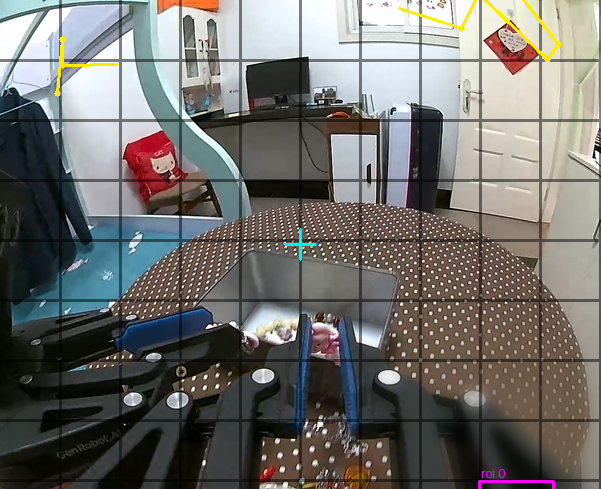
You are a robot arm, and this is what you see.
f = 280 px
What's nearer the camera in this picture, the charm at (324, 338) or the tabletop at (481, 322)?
charm
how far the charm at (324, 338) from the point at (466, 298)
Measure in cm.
20.8
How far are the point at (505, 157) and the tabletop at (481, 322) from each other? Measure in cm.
199.5
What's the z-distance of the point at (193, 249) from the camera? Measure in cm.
41.5
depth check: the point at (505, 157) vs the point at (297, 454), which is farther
point at (505, 157)
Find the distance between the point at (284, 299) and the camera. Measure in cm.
28.2
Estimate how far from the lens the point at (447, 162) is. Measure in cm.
184.3
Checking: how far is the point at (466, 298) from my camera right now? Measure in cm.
26.2
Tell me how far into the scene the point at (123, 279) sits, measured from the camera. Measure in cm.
84.1
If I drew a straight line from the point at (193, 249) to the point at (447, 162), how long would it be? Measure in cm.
201.8
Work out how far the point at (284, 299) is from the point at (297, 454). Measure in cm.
15.6
